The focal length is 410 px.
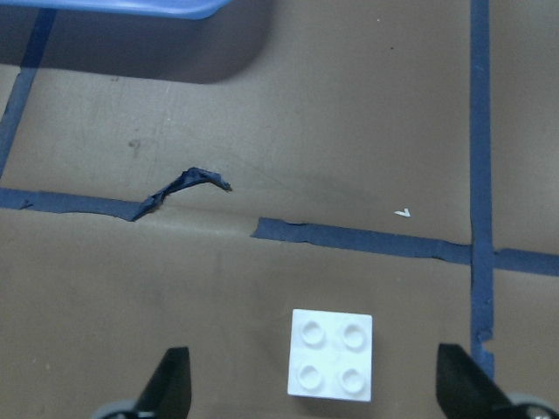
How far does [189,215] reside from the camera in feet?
0.64

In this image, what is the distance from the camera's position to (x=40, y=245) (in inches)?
7.59

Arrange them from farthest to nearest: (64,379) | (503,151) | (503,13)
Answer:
(503,13) → (503,151) → (64,379)

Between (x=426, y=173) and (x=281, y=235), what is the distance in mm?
77

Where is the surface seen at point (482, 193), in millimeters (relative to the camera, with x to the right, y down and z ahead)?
(97, -8, 196)

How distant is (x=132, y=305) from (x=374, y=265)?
0.367ft

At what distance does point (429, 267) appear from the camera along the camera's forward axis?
7.35 inches

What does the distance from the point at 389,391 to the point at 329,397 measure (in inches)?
1.30

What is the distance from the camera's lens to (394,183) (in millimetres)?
198

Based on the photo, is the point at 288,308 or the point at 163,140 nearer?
the point at 288,308

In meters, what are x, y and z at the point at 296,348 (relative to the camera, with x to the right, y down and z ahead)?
(0.006, 0.055, 0.161)

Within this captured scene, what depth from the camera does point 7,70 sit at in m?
0.22

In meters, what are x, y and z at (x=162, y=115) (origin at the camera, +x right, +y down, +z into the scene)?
(-0.061, -0.048, 0.209)

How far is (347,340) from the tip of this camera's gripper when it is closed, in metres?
0.01

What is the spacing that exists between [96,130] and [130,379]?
0.12 metres

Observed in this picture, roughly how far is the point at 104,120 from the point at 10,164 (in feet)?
0.17

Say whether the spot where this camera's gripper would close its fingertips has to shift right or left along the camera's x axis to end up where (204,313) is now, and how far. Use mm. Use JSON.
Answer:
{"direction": "left", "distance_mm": 46}

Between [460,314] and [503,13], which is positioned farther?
[503,13]

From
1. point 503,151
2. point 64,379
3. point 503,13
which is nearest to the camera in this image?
point 64,379

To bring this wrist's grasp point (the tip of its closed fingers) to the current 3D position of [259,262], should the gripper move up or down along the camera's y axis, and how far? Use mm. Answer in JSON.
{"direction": "up", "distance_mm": 33}

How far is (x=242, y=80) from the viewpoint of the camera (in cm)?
21.4

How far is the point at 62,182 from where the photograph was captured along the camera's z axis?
0.660 feet

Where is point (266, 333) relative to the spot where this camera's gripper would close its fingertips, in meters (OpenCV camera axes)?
(-0.018, -0.003, 0.020)

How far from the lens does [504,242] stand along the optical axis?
0.19 meters

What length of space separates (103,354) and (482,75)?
23.1 cm

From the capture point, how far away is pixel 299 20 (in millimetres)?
224

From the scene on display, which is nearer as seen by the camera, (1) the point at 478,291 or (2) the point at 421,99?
(1) the point at 478,291
